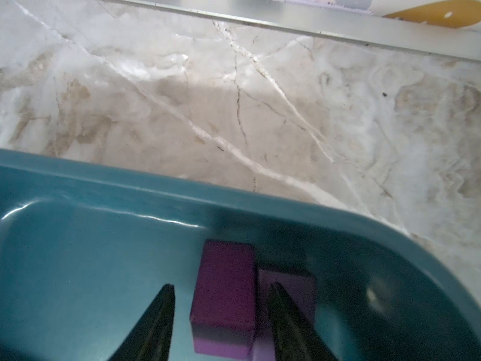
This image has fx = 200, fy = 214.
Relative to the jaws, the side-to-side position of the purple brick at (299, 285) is 0.038 metres right.
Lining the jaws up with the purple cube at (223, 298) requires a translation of 0.000 metres left and 0.002 metres down.
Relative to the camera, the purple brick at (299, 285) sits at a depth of 0.102 metres.
